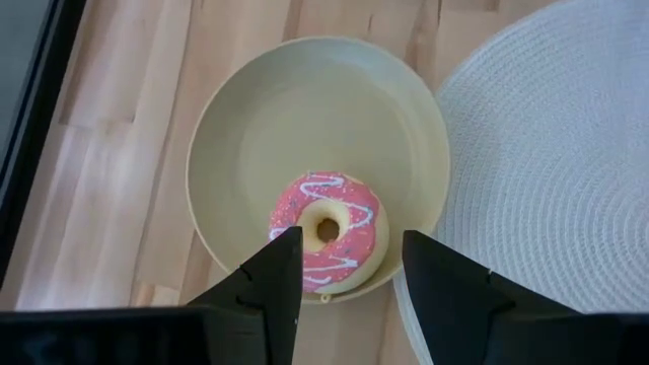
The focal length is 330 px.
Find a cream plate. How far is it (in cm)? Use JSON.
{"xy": [263, 112], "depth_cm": 27.2}
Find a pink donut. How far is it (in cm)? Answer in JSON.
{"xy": [329, 228], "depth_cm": 22.6}
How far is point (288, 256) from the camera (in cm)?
8.2
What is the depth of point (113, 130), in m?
0.305
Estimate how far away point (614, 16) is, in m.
0.234
